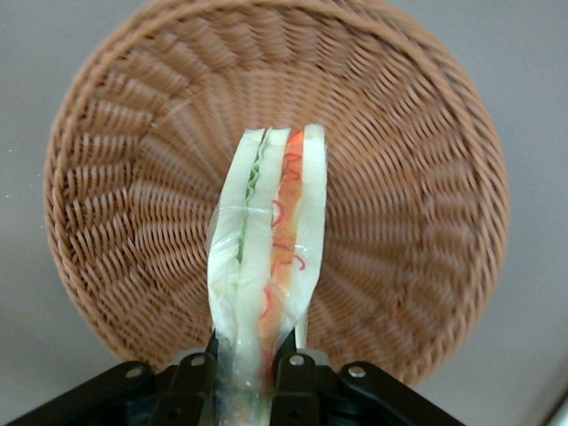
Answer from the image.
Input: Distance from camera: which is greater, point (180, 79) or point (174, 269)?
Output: point (174, 269)
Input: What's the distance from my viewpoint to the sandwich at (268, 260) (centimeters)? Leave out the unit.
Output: 14.1
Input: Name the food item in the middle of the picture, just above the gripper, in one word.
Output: Sandwich
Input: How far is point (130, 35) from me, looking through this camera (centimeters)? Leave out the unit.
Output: 20.0
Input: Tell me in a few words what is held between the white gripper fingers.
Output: The gripper is black; it holds a wrapped sandwich
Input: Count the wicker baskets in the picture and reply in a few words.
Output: One basket
